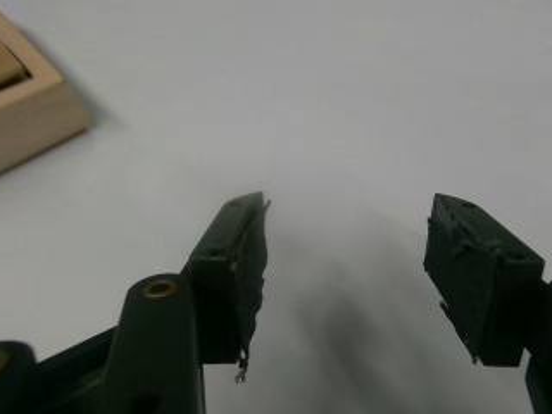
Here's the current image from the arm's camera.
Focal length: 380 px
Seen from the camera, the spot at pixel (43, 225) lies at a depth of 15.6 centimeters.
The Euclidean distance from the spot at pixel (133, 59) to the spot at pixel (526, 149) measures 21.2 centimeters.
Along the camera's viewing axis, the spot at pixel (404, 62) is 20.5 centimeters out.
Along the camera's viewing axis, the spot at pixel (454, 338) is 11.9 centimeters out.
The spot at pixel (257, 26) lies at roughly 23.3 centimeters from the camera.
Of the spot at pixel (207, 304) and the spot at pixel (526, 149), the one with the larger depth is the spot at pixel (526, 149).
The actual distance between the spot at pixel (207, 304) and the spot at pixel (257, 26) is close to 20.6 centimeters.
The depth of the spot at pixel (133, 59) is 21.9 centimeters.
